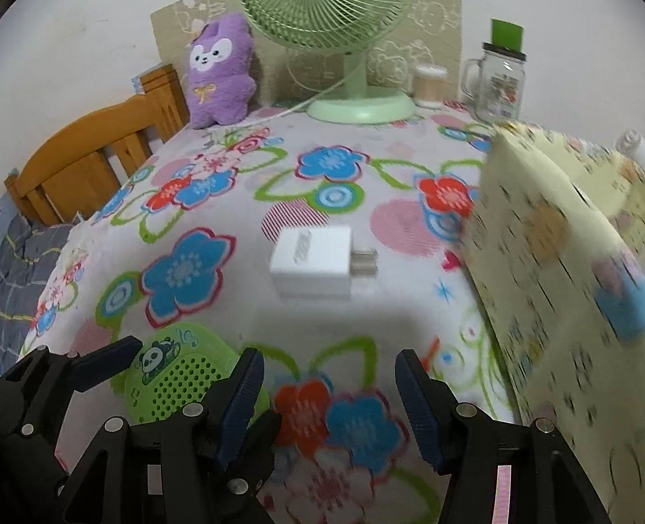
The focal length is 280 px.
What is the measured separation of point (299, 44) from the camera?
0.272 meters

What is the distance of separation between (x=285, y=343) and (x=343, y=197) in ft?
0.444

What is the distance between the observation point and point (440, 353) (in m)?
0.134

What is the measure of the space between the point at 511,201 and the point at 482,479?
10.4 centimetres

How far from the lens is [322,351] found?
0.471 ft

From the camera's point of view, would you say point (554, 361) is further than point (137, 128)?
No

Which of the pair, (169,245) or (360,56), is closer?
(169,245)

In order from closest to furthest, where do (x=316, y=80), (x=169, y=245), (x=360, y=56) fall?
1. (x=169, y=245)
2. (x=360, y=56)
3. (x=316, y=80)

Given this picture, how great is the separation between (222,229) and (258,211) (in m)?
0.034

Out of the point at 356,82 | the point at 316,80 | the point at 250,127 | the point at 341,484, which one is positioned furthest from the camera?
the point at 316,80

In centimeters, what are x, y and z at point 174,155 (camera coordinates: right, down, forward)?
(-22.5, -16.6, 36.5)

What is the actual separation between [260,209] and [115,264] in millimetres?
151

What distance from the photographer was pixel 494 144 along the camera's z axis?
0.328ft

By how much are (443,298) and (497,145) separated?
9.4 centimetres

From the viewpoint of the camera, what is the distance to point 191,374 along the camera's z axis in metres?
0.127

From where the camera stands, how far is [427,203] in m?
0.218

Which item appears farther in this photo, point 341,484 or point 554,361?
point 341,484

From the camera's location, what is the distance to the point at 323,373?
13.5 centimetres

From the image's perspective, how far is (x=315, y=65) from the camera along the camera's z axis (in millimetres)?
436

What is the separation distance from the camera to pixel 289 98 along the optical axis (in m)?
0.482

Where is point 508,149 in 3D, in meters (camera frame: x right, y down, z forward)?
(0.076, -0.048, 0.091)

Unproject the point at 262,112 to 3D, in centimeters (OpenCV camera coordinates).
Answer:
(-10.6, -26.5, 43.9)

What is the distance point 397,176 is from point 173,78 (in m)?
0.504
